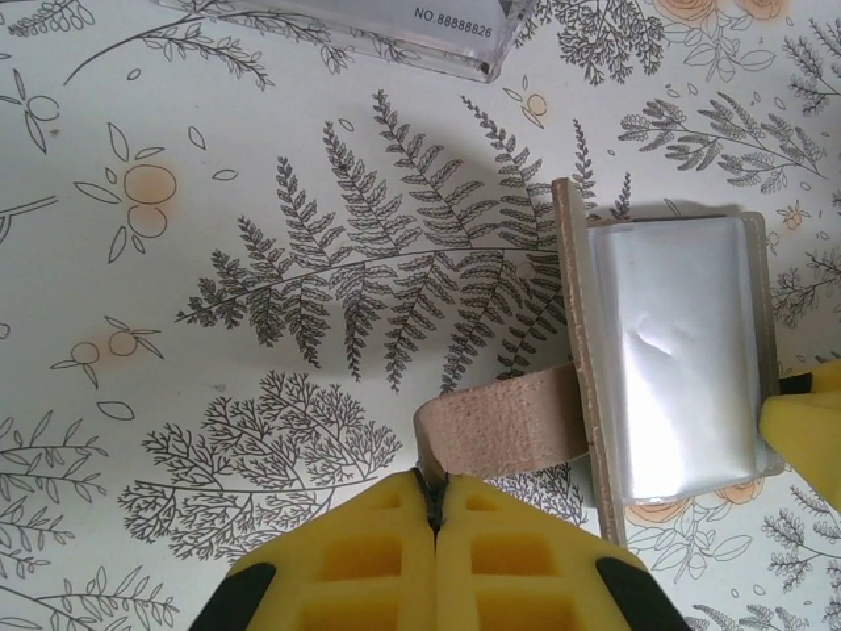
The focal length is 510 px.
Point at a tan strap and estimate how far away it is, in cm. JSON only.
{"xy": [513, 426], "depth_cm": 12.0}
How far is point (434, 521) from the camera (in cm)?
7.6
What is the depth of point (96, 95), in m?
0.134
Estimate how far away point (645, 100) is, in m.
0.192
